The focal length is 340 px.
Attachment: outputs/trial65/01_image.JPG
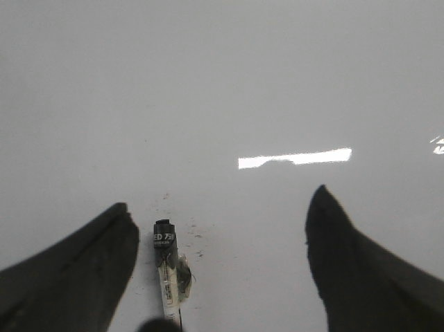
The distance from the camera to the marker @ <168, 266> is 0.31 meters.
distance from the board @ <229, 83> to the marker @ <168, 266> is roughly 0.19 meters
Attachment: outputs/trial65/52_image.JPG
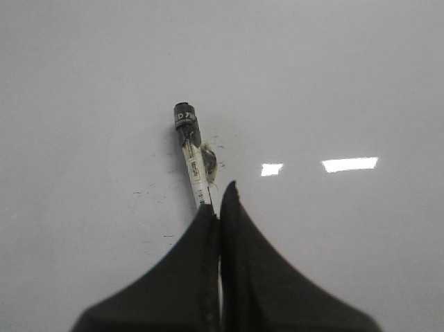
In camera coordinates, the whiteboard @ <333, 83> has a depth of 0.34 meters.
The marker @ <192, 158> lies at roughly 0.30 meters from the camera.
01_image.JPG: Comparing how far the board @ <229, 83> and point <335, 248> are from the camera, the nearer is point <335, 248>.
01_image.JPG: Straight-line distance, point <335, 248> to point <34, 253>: 0.33 meters.
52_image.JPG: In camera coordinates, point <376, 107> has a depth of 0.33 meters.
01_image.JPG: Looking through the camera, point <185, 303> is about 0.33 meters away.
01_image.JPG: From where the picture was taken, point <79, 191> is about 0.34 meters away.
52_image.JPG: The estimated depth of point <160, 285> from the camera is 0.07 meters.
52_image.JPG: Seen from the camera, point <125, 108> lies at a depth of 0.34 meters.
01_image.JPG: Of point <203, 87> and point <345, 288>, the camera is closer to point <345, 288>.
